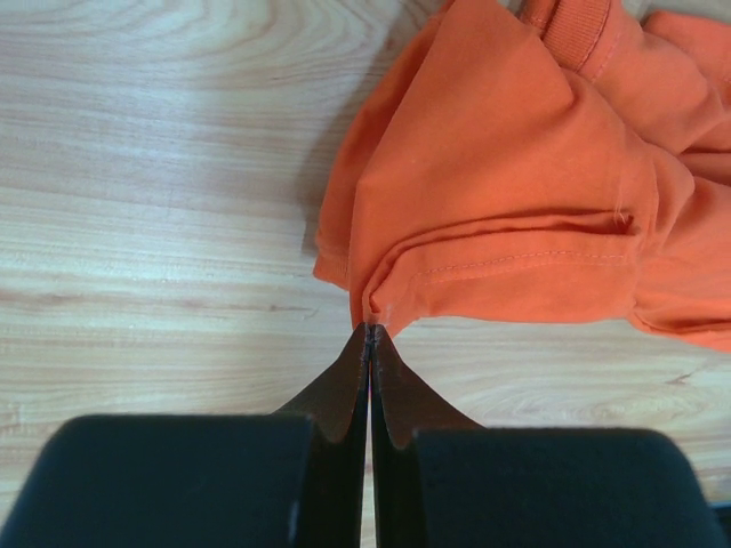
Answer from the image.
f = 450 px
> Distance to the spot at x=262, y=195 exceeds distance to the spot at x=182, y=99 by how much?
27 mm.
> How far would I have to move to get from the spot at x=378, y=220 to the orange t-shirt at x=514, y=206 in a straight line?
56 mm.
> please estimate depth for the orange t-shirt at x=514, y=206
179 mm.
